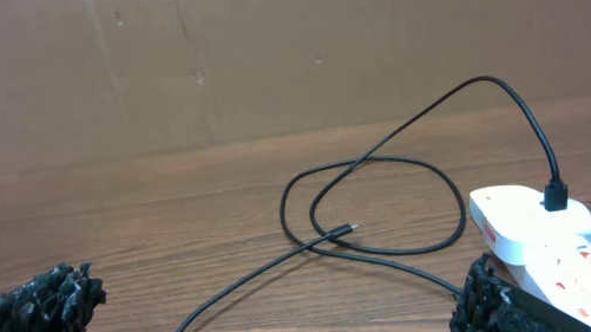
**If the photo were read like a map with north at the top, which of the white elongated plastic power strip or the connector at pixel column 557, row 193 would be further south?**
The white elongated plastic power strip

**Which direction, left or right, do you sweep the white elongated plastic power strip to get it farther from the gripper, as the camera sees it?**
Right

